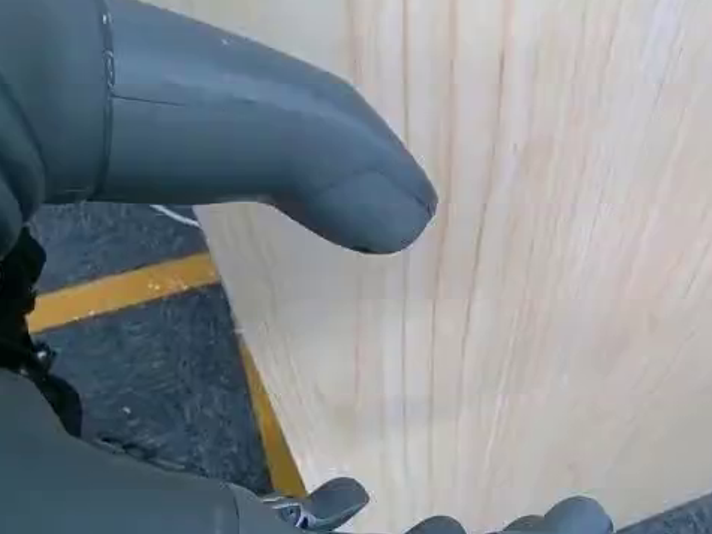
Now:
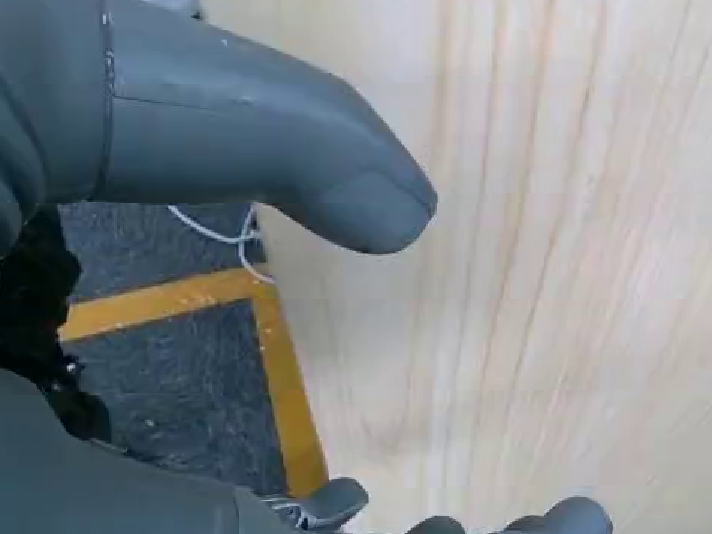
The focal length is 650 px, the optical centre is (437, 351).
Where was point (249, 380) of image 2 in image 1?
[224, 364]
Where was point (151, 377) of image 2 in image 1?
[127, 364]
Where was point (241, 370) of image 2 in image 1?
[217, 354]
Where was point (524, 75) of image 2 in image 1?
[436, 42]
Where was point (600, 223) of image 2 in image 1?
[531, 187]
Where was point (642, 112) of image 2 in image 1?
[559, 77]
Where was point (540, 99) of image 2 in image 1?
[455, 66]
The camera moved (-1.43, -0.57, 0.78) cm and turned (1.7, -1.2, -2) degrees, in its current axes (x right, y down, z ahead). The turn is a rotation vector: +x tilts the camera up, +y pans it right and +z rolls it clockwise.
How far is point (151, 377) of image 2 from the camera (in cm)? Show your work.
In image 1: (127, 364)
Lens distortion: small
With the camera's turn undone = (127, 364) rotated by (-1.7, 1.2, 2) degrees = (143, 373)
Parallax in x = 143 - 151 = -8 px, too small to triangulate
Depth ≈ 79.2 cm
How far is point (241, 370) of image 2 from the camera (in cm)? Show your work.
In image 1: (217, 354)
Lens distortion: small
With the camera's turn undone = (217, 354) rotated by (-1.7, 1.2, 2) degrees = (232, 366)
Parallax in x = 232 - 241 = -9 px, too small to triangulate
Depth ≈ 80.8 cm
